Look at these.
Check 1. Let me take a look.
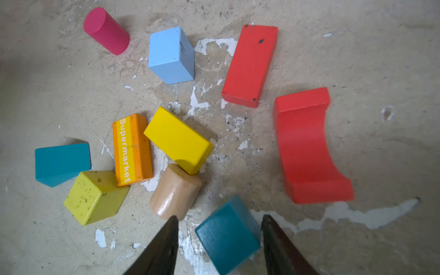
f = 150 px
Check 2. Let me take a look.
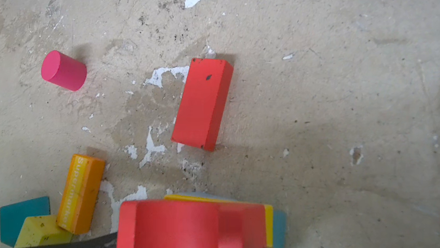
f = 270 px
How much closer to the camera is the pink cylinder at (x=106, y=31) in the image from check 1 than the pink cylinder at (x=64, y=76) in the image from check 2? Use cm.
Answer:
10.1 centimetres
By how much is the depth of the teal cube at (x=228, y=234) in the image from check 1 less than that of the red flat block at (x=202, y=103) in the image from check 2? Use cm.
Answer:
9.6 centimetres
